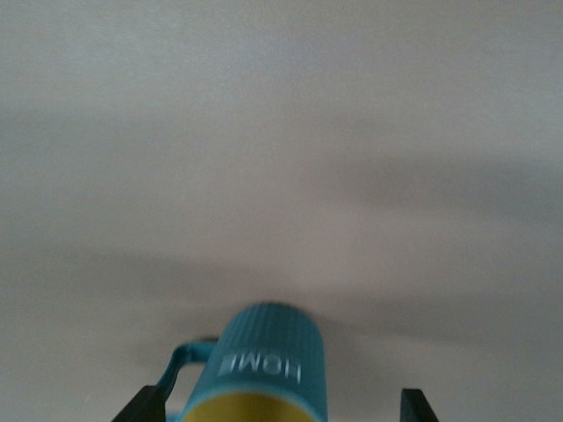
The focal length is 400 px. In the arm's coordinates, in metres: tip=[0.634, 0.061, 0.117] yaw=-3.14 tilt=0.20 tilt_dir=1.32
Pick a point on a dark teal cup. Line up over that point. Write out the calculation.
Dark teal cup: at (270, 391)
Where the gripper would land: (303, 282)
Gap right in the picture ~ -0.012 m
Gap up in the picture ~ -0.024 m
Picture right, in the arm's axes = (cos(yaw), sin(yaw)) = (cos(-3.14), sin(-3.14)) = (-1.000, -0.002)
Picture up, in the arm's axes = (-sin(yaw), cos(yaw)) = (0.002, -1.000)
Move = gap right * picture right + gap up * picture up = -0.012 * (-1.000, -0.002) + (-0.024) * (0.002, -1.000) = (0.012, 0.024) m
Goal = tip + move = (0.634, 0.061) + (0.012, 0.024) = (0.646, 0.085) m
Length of the move = sqrt(0.012**2 + 0.024**2) = 0.027 m
Lined up before moving (within 0.02 m)? 0.027 >= 0.02, so no
